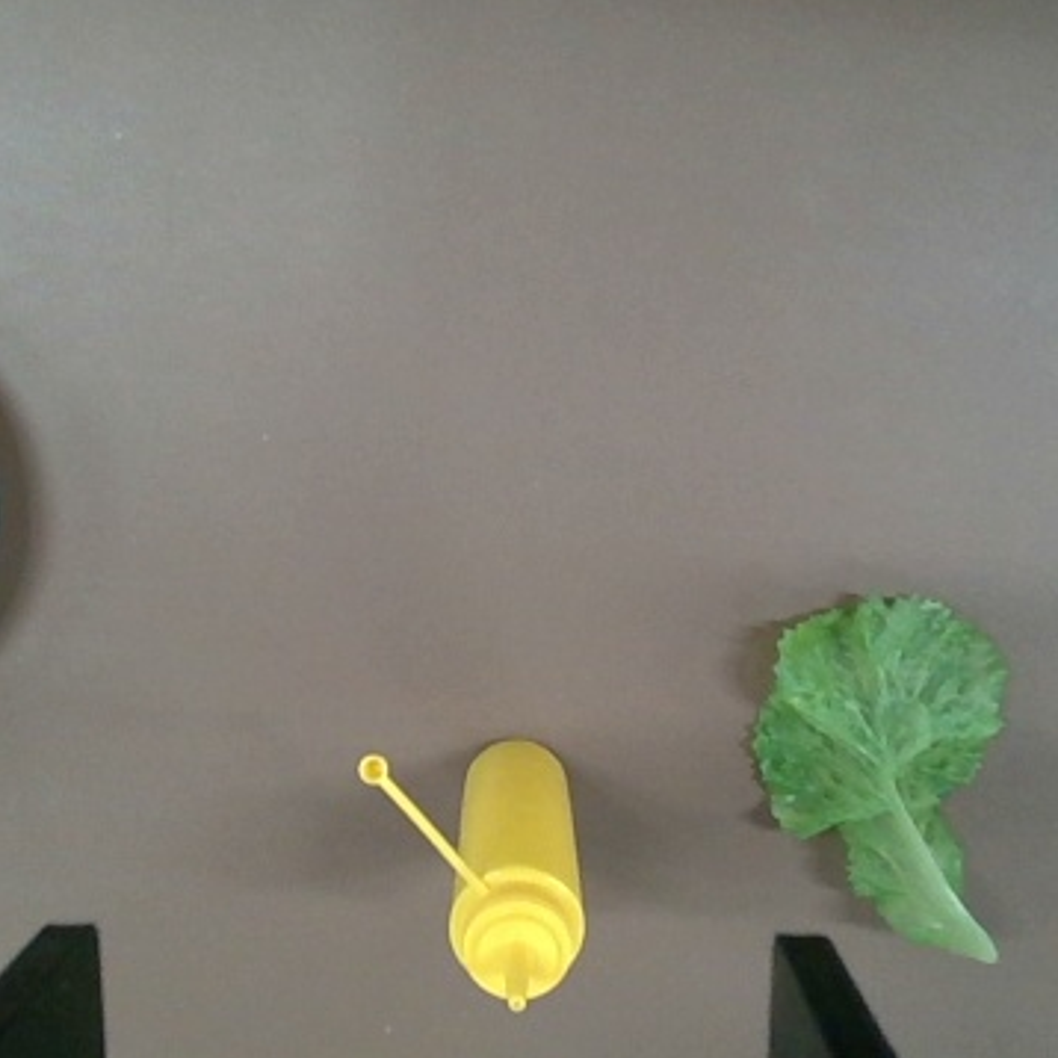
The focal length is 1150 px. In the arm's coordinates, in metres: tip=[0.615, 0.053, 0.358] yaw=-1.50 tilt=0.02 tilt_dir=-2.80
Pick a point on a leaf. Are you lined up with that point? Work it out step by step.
Leaf: at (888, 743)
Where the gripper would land: (486, 571)
Error right in the picture: about 0.179 m
Error up in the picture: about -0.077 m
Picture right, in the arm's axes = (cos(yaw), sin(yaw)) = (cos(-1.50), sin(-1.50)) = (0.071, -0.997)
Picture up, in the arm's axes = (-sin(yaw), cos(yaw)) = (0.997, 0.071)
Move = error right * picture right + error up * picture up = 0.179 * (0.071, -0.997) + (-0.077) * (0.997, 0.071) = (-0.064, -0.184) m
New position = tip + move = (0.615, 0.053) + (-0.064, -0.184) = (0.551, -0.131) m
Length of the move = sqrt((-0.064)^2 + (-0.184)^2) = 0.195 m
Lined up (within 0.02 m)? 0.195 >= 0.02, so no
